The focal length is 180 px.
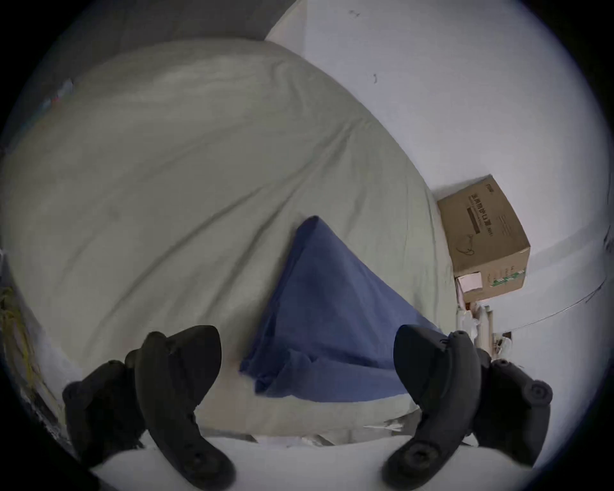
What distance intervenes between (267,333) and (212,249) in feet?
0.263

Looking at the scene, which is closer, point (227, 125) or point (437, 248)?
point (227, 125)

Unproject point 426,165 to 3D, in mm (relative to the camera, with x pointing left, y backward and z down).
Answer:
(-750, -915, -508)

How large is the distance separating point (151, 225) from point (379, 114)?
109.1 cm

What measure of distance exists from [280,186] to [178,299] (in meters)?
0.153

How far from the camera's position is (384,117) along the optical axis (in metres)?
0.772

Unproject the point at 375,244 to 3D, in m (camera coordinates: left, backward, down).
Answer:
(-0.111, -0.284, -0.003)

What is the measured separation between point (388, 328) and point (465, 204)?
119.1 cm

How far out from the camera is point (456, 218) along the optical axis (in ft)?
2.937

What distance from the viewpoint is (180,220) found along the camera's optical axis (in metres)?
0.119

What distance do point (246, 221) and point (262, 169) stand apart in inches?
2.80

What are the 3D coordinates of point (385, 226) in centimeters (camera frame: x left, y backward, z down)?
(-15.1, -32.9, -3.9)

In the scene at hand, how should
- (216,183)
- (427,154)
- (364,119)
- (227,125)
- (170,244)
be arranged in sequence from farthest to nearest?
(427,154)
(364,119)
(227,125)
(216,183)
(170,244)

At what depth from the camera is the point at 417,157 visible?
897 mm

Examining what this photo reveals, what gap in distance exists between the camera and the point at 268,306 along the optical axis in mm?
144

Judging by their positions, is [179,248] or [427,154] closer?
[179,248]

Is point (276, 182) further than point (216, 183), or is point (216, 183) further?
point (276, 182)

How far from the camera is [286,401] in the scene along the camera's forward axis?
0.397 feet

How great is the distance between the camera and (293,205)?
199 mm

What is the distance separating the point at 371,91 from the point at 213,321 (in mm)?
1098

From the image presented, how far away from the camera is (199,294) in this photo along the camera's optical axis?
0.113m

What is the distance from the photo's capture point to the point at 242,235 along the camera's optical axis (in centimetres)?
15.1

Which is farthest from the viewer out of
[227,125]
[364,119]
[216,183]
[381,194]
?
[364,119]
